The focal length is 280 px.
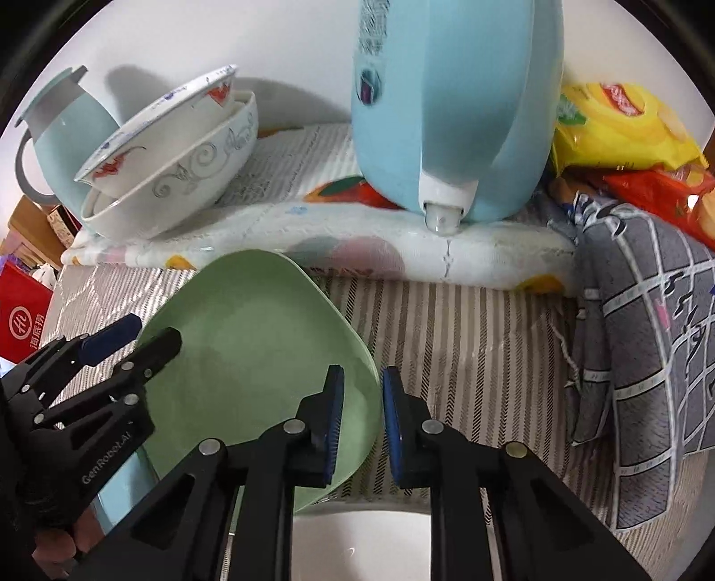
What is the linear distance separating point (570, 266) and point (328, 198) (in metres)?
0.174

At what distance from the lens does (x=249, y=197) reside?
21.3cm

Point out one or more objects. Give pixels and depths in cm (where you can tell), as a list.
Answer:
- red box (22, 317)
- grey checked cloth (648, 358)
- white dish (358, 541)
- light blue kettle (455, 111): 6.1 cm
- pale green plate (250, 358): 15.2 cm
- light blue plate (116, 496)

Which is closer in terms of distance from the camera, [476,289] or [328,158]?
[476,289]

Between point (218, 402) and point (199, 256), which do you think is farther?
point (199, 256)

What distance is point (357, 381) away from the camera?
126 mm

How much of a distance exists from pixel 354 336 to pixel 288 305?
0.159ft

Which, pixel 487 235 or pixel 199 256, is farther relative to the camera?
pixel 199 256

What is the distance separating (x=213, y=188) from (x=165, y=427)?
0.173m

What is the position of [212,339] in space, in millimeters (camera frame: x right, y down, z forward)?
(-98, 23, 159)

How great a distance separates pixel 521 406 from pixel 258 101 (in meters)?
0.372

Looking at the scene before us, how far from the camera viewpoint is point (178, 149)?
0.142 m

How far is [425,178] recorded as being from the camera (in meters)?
0.137

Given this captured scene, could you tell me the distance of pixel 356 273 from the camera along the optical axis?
0.154 meters

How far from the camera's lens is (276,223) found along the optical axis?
16.6cm

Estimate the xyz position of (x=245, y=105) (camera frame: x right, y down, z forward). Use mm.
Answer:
(-91, -154, 157)

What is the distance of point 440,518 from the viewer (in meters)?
0.046

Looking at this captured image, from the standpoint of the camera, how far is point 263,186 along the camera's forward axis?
21.7cm
